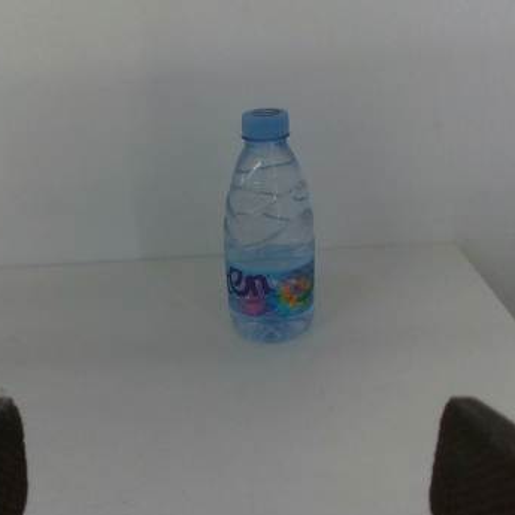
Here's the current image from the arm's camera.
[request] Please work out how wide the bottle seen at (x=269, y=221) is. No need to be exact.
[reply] 6 centimetres
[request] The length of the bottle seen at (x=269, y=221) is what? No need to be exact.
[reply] 17 centimetres
